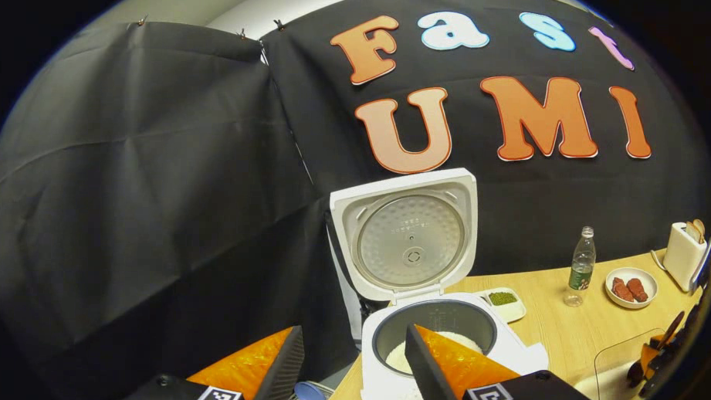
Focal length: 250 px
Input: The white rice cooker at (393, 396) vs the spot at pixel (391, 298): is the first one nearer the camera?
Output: Yes
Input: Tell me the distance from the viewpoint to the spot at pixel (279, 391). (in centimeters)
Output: The camera is 7 centimeters from the spot at pixel (279, 391).
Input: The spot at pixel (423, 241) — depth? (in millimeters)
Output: Depth: 405 millimeters.
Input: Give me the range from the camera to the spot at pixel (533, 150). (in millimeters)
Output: 578 millimeters from the camera.
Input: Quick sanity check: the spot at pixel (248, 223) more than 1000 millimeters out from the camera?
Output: No
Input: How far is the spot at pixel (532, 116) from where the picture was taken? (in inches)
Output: About 22 inches.
